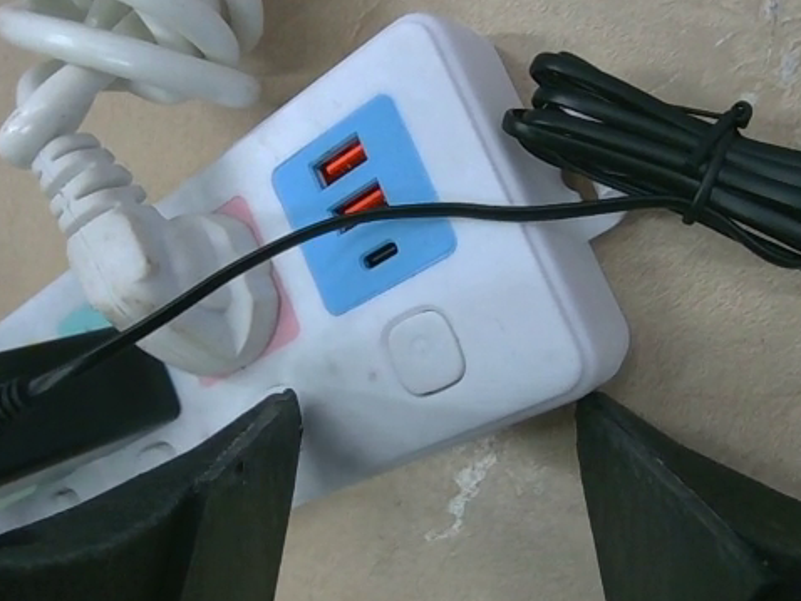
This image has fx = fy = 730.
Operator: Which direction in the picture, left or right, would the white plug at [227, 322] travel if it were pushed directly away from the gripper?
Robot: left
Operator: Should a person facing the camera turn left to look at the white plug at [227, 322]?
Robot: no
